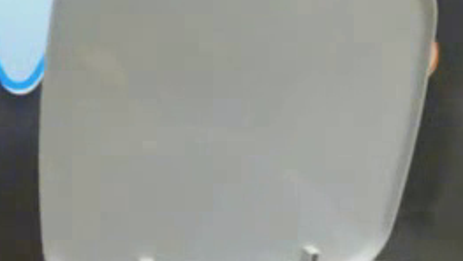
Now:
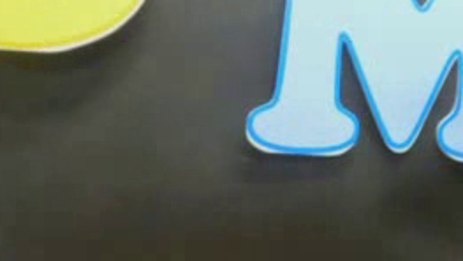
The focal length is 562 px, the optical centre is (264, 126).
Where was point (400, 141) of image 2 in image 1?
[21, 78]
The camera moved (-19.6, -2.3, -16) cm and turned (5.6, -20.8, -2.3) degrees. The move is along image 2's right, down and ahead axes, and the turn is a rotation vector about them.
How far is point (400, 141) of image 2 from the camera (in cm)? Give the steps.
Same point in image 1: (21, 78)
Lens distortion: too large to triangulate
Depth ≈ 65.8 cm
